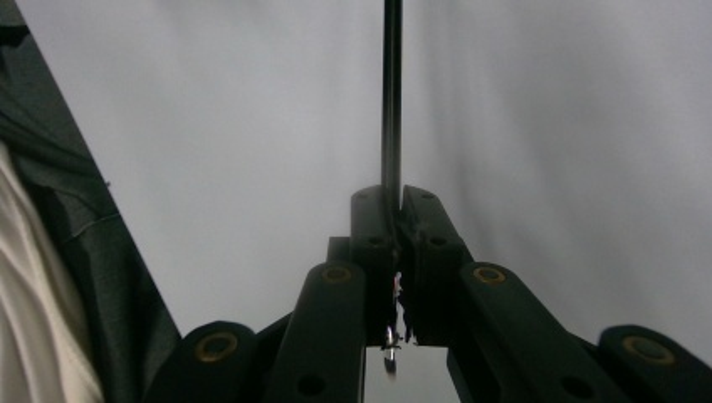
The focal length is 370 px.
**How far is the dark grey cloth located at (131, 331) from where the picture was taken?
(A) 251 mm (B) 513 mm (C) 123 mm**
A

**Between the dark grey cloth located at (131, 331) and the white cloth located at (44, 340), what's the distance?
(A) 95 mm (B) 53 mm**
B

